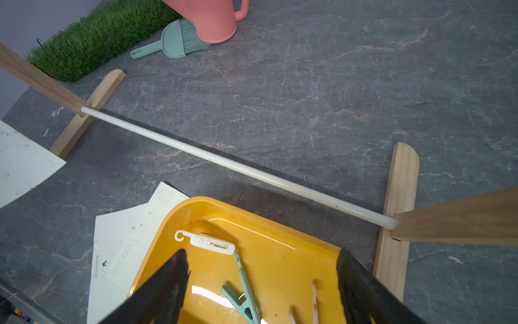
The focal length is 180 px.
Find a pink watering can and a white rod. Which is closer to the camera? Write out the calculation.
Pink watering can: pixel (213, 17), depth ≈ 36.6 cm
White rod: pixel (380, 219), depth ≈ 22.1 cm
Compare the depths: 22.1 < 36.6
Closer: white rod
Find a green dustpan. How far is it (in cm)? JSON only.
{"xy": [170, 43], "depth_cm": 43.0}
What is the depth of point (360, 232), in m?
0.240
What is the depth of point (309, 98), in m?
0.326
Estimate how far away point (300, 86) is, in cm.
33.8
